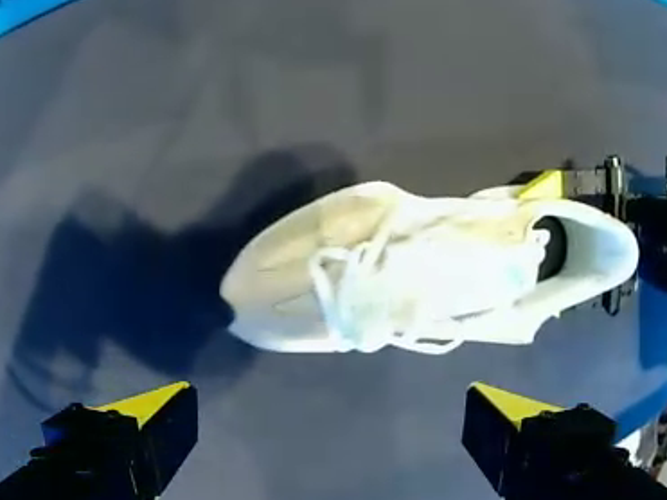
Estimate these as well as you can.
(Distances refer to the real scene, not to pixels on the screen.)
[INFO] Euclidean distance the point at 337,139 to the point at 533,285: 0.175 m.
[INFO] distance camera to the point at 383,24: 0.270 m.
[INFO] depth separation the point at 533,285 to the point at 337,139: 0.054 m.
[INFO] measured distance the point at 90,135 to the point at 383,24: 0.254 m.
